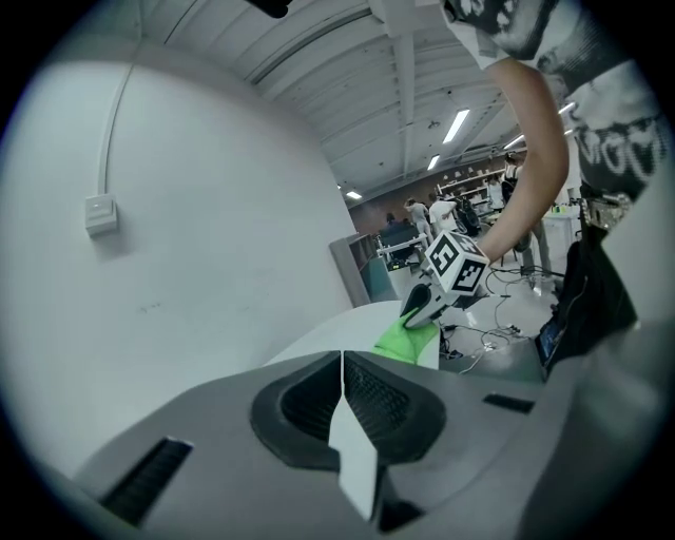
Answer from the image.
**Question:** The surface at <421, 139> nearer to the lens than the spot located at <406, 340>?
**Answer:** no

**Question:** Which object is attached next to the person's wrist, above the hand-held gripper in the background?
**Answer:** A cube with black-and-white square marker patterns is next to the person's wrist.

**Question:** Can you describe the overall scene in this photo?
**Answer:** A fisheye view from a gripper shows an indoor workspace with a bare wall on one side and a person's arm reaching in from the other. The arm works a second gripper that is touching a piece of soft fabric by a pale table. Several people stand in the background near shelves and desks, with cables lying on the floor.

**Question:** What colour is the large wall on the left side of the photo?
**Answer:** The wall is white, or a very pale grey.

